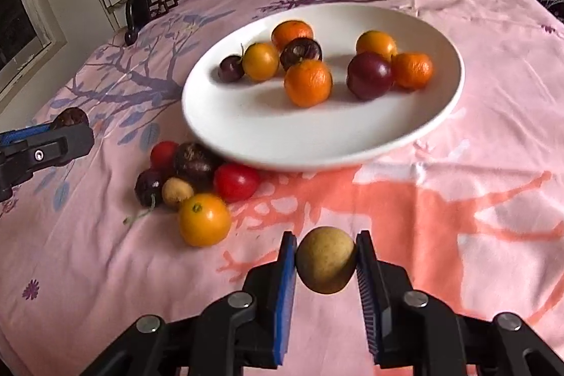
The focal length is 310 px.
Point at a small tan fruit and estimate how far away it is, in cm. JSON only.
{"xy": [325, 255], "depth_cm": 10.6}
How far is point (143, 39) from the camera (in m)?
0.490
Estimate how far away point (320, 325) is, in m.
0.156
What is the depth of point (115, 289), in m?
0.176
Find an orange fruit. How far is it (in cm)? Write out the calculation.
Position in the image: (308, 79)
Edges: (287, 94), (330, 72)
Size in pixels = sqrt((330 - 287)^2 + (94 - 72)^2) = 48 px
Real size ≈ 3.9 cm
Distance = focal length * real size / size in pixels = 310 * 3.9 / 48 = 25.2 cm
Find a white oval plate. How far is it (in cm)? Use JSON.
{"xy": [250, 123], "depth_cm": 26.2}
